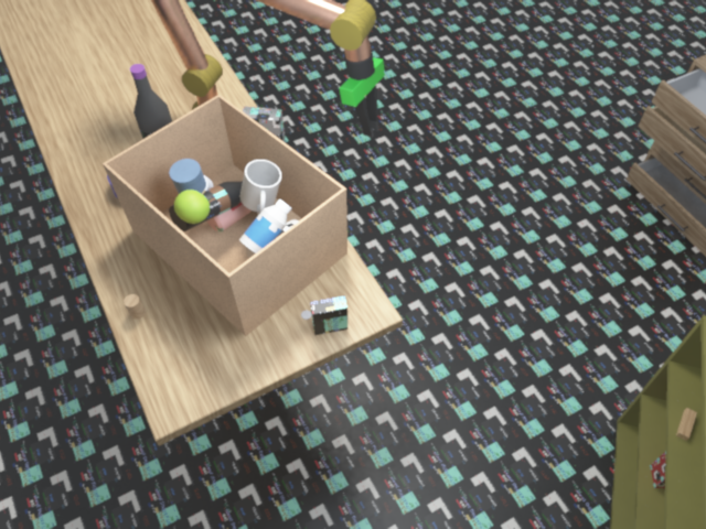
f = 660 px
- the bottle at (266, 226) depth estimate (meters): 1.29
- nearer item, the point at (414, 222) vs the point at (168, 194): point at (168, 194)
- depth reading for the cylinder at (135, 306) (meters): 1.38
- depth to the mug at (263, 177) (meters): 1.48
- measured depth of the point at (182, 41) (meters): 1.57
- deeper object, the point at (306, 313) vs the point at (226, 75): point at (226, 75)
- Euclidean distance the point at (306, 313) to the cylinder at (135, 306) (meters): 0.35
